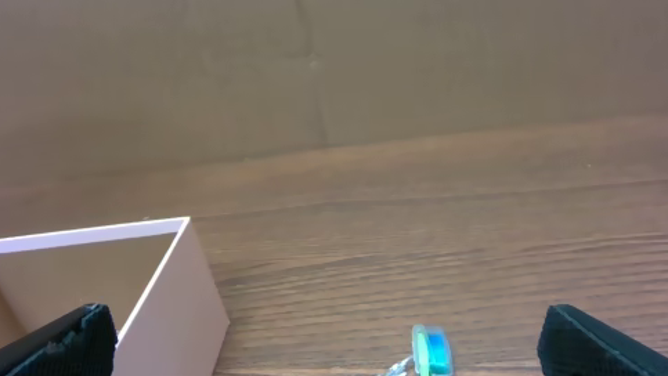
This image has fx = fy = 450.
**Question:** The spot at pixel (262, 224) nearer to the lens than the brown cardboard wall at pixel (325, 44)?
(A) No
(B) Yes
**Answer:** (B)

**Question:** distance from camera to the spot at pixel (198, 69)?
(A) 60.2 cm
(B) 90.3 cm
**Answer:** (A)

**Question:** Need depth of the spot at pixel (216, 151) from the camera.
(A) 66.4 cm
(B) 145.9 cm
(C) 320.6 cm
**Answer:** (A)

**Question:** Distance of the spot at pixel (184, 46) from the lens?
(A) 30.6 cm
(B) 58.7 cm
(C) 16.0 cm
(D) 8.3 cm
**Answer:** (B)

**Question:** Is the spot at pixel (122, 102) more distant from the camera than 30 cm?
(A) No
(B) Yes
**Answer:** (B)

